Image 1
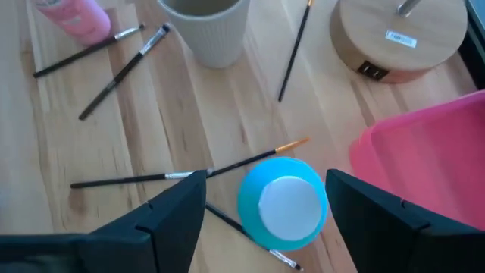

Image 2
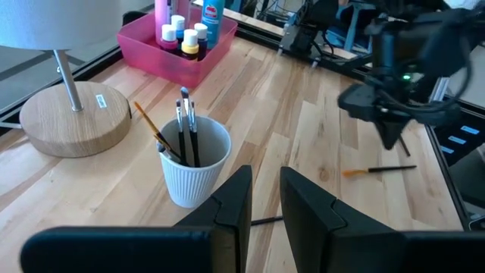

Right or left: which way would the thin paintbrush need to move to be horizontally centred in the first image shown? right
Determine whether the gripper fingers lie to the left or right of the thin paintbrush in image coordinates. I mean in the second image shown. left
